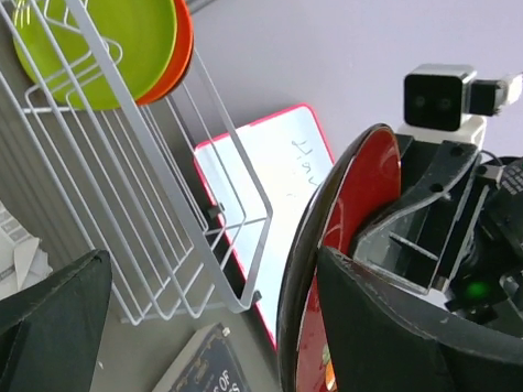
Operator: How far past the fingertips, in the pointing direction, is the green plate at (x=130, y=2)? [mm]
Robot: ~314 mm
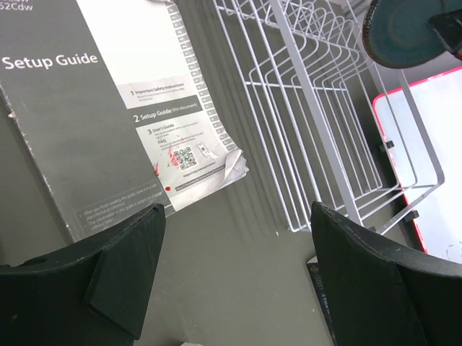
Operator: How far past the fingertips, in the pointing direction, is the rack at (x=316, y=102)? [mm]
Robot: ~144 mm
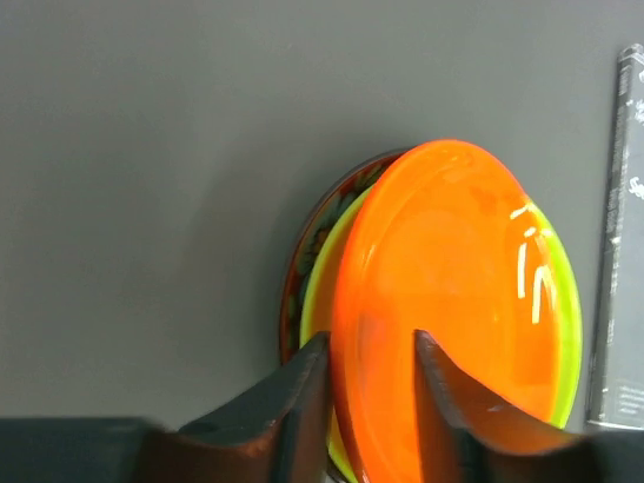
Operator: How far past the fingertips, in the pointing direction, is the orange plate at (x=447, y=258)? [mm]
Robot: ~45 mm
